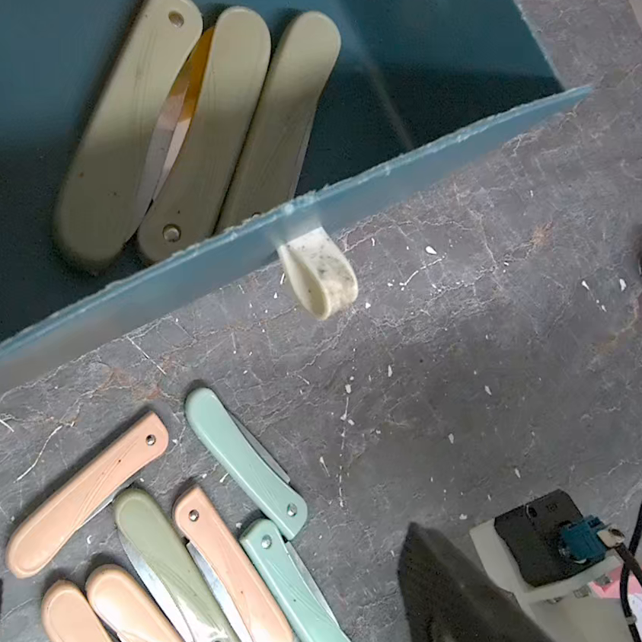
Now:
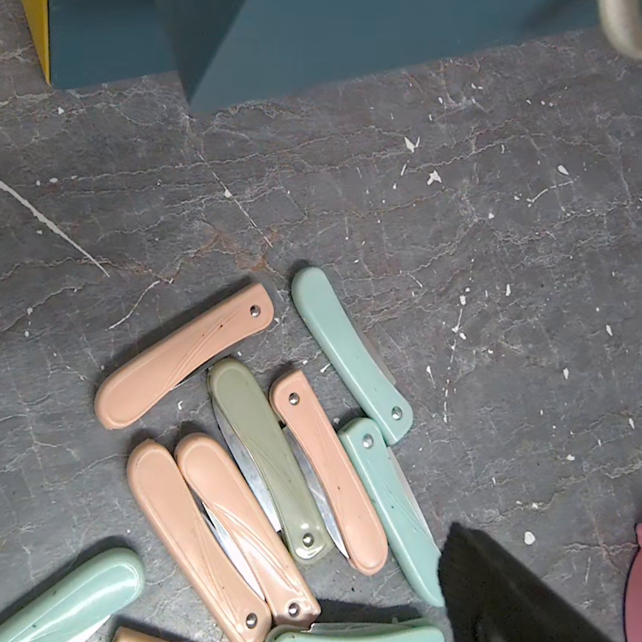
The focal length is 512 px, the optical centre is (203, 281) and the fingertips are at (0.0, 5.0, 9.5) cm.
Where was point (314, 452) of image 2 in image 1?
[216, 562]
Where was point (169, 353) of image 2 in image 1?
[74, 494]
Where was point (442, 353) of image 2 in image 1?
[333, 442]
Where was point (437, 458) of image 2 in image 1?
[337, 542]
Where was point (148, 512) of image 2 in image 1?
out of view
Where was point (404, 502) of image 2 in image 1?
[306, 593]
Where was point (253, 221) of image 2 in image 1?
[145, 354]
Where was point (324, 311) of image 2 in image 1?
[215, 426]
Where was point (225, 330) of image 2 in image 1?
[124, 463]
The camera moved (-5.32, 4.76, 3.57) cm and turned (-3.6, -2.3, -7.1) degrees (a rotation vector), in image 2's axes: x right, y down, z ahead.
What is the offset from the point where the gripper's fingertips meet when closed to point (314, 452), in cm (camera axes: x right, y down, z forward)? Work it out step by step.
Same point in image 1: (216, 562)
Lens distortion: small
Without the rotation = (216, 562) rotated by (3.6, 2.3, 7.1) degrees = (204, 522)
Disparity in x = 204 − 314 = -110 px
Pixels from centre = 204 − 203 = 1 px
Depth = (focal length × move right − pixels from centre × move ahead) / disparity = (512 × (-5.32) − 1 × 3.57) / (-110) = (-2723.84 − 3.57) / (-110) = -2727.41 / (-110) = 24.8 cm
Right of the camera ≈ 5.3 cm
Down from the camera ≈ 7.8 cm
From the fingertips = (right, down, depth) − fingertips = (5.3, 7.8, 24.8) − (0.0, 5.0, 9.5) = (5.3, 2.8, 15.3) cm
If I closed now, would that point be between the fingertips? no
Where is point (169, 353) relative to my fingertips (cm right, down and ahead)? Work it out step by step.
Same point in image 1: (74, 494)
Lens distortion: small
Without the rotation = (74, 494) rotated by (3.6, 2.3, 7.1) degrees = (76, 440)
Disparity in x = 76 − 169 = -93 px
Pixels from centre = 76 − 203 = -127 px
Depth = (focal length × move right − pixels from centre × move ahead) / disparity = (512 × (-5.32) − (-127) × 3.57) / (-93) = (-2723.84 − (-453.39)) / (-93) = -2270.45 / (-93) = 24.4 cm
Right of the camera ≈ -1.6 cm
Down from the camera ≈ 3.2 cm
From the fingertips = (right, down, depth) − fingertips = (-1.6, 3.2, 24.4) − (0.0, 5.0, 9.5) = (-1.6, -1.8, 14.9) cm
If I closed now, would that point be between the fingertips? no
